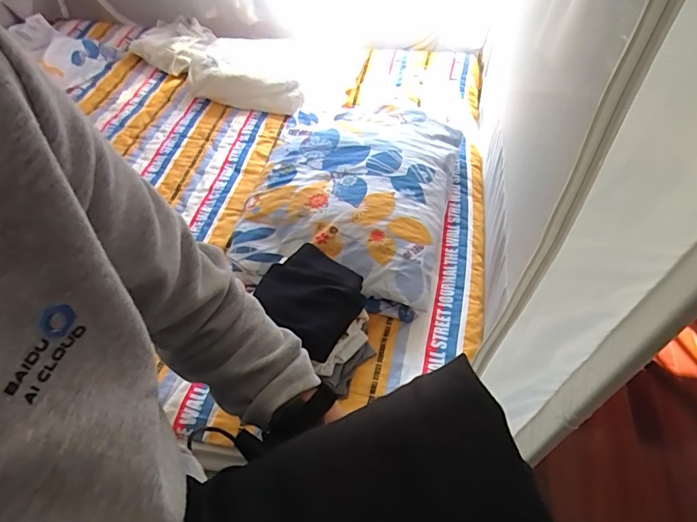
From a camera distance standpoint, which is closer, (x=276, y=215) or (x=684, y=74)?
(x=684, y=74)

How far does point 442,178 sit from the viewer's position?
4.376ft

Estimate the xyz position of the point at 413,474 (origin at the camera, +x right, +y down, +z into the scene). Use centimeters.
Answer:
(4.4, 14.6, 32.2)

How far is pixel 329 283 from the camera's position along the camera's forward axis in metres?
0.972

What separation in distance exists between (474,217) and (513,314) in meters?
0.961

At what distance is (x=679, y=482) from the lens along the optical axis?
144.3 centimetres

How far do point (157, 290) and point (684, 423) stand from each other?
1.764 metres

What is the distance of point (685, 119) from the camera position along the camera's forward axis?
0.306m

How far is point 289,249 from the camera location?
118.4cm

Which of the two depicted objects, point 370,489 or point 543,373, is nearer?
point 370,489

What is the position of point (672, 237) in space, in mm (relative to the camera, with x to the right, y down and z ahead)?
(262, -19, 380)

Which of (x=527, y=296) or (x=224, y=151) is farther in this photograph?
(x=224, y=151)

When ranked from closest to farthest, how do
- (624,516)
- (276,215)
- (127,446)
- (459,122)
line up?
(127,446), (276,215), (624,516), (459,122)

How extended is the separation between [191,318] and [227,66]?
1635 millimetres

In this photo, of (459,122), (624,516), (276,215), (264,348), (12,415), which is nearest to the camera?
(12,415)

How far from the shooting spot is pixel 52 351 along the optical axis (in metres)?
0.236

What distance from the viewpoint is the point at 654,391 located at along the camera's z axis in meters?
1.585

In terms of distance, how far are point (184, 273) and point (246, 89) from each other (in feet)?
5.044

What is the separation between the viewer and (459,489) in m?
0.311

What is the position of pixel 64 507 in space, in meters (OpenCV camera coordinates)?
(-0.132, 0.115, 0.218)

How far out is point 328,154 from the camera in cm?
131.7

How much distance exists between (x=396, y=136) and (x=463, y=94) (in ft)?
1.872

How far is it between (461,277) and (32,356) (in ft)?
3.622
